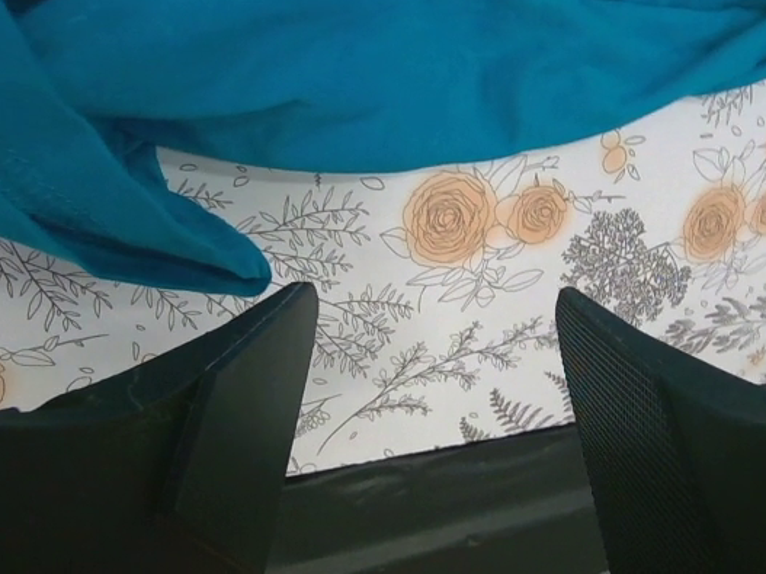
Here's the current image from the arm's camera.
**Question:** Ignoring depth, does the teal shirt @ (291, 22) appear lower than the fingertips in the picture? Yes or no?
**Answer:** No.

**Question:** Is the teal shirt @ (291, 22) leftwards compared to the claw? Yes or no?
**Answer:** Yes.

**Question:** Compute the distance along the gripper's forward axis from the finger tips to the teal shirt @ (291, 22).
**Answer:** About 55 millimeters.

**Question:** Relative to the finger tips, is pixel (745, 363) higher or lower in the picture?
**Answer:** Lower.

